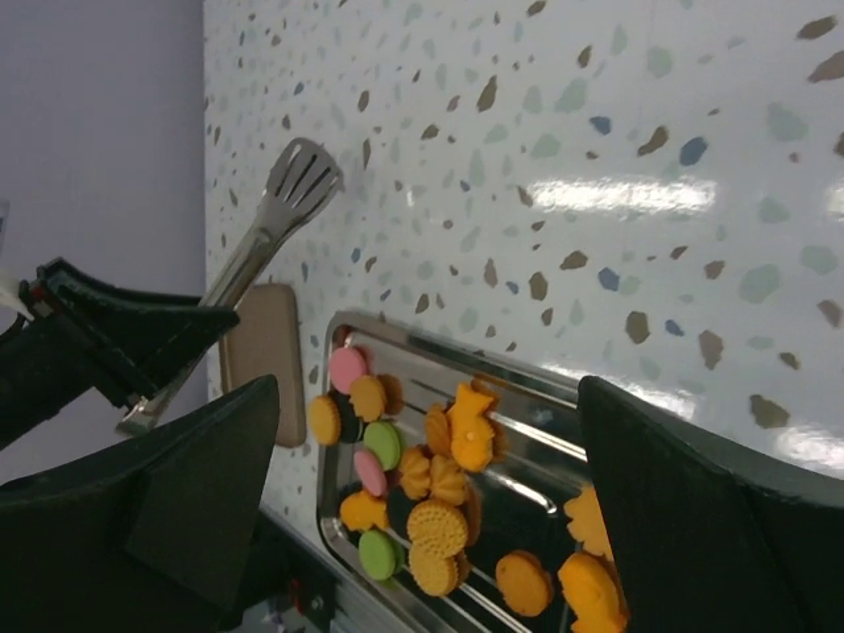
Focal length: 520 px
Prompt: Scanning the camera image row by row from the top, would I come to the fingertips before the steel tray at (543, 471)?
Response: yes

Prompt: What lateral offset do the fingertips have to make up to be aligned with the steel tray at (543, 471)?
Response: right: 3.0 inches

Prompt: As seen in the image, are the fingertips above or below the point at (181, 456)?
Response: above

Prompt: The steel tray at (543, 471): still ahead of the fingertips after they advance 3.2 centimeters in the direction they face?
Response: yes

